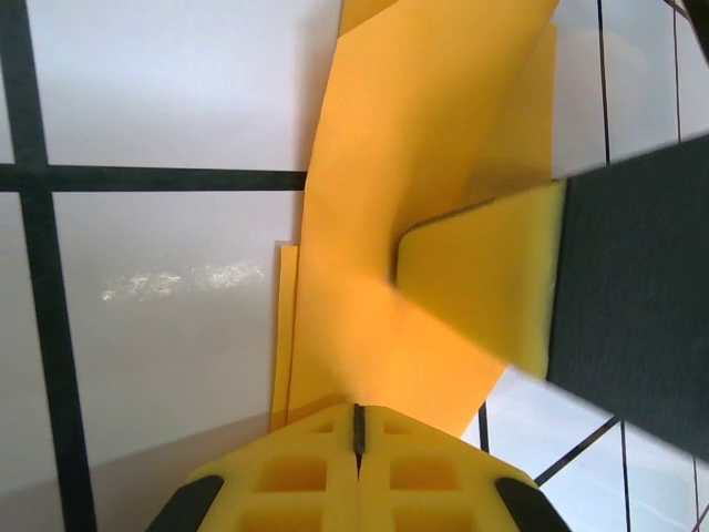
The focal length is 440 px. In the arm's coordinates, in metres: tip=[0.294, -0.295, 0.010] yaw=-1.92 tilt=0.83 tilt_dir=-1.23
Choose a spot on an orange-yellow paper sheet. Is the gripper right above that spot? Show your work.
Orange-yellow paper sheet: at (424, 72)
Spot straight below the gripper: (346, 423)
Gap right in the image ≈ 0.019 m
Gap up in the image ≈ 0.082 m
Image right, in the arm's axes = (cos(yaw), sin(yaw)) = (cos(-1.92), sin(-1.92)) = (-0.342, -0.940)
Image up, in the arm's axes = (-sin(yaw), cos(yaw)) = (0.940, -0.342)
Move = gap right * image right + gap up * image up = 0.019 * (-0.342, -0.940) + 0.082 * (0.940, -0.342) = (0.071, -0.046) m
New position = tip + move = (0.294, -0.295) + (0.071, -0.046) = (0.365, -0.341) m
Distance to move = sqrt(0.071^2 + (-0.046)^2) = 0.085 m
Lined up (within 0.02 m)? 0.085 >= 0.02, so no
